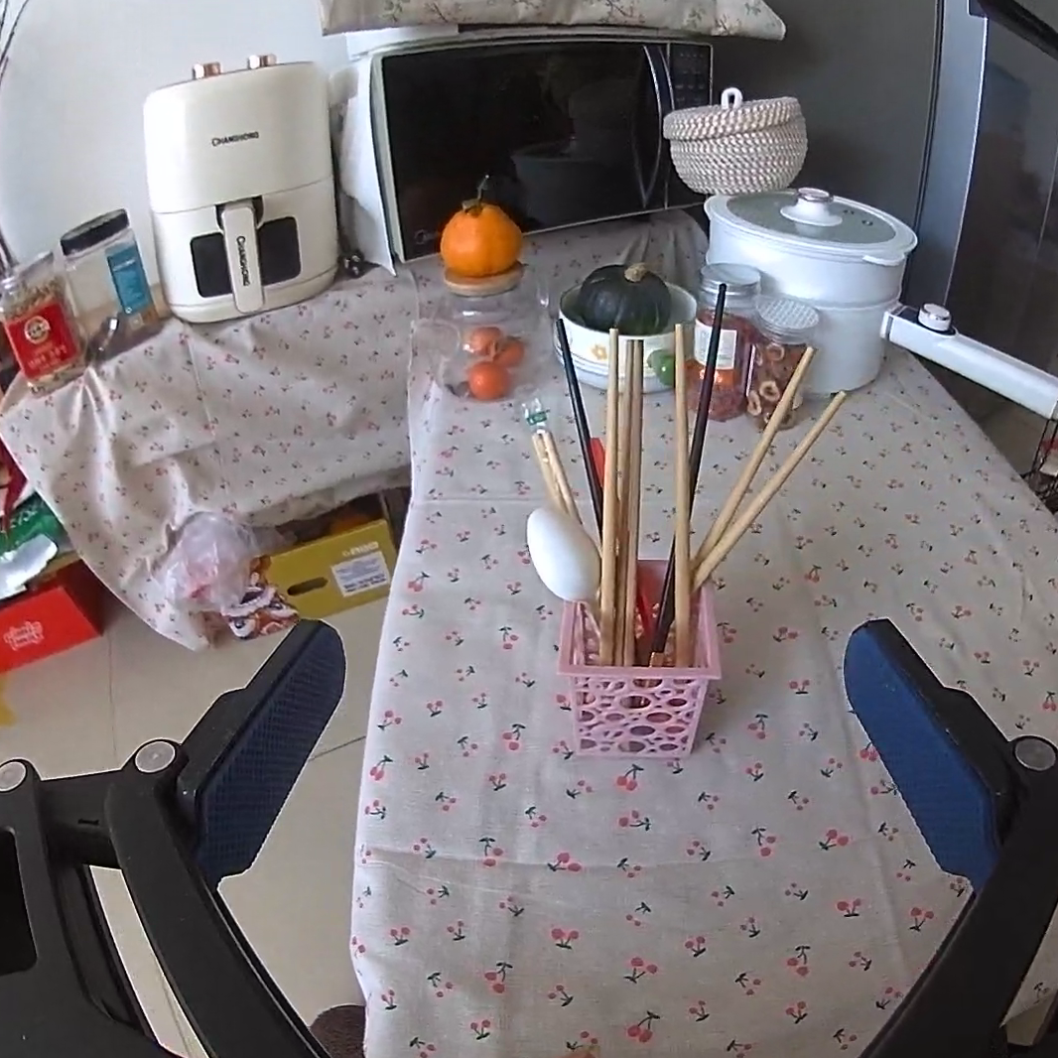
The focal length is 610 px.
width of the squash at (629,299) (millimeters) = 100
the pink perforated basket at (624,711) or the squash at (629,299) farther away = squash
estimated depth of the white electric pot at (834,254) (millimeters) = 529
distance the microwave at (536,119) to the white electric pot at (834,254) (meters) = 0.38
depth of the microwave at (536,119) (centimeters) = 65
